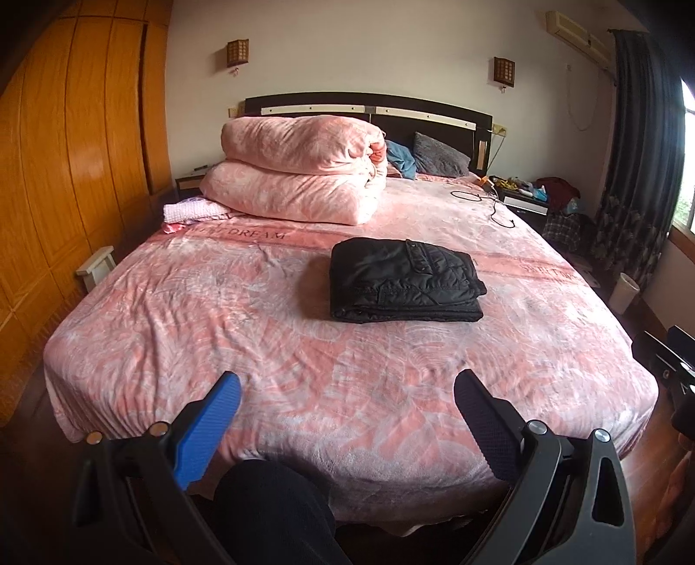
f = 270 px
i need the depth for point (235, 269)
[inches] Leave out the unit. 25.4
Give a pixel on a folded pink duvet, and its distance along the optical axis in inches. (300, 180), 33.2 inches
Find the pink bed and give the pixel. (174, 330)
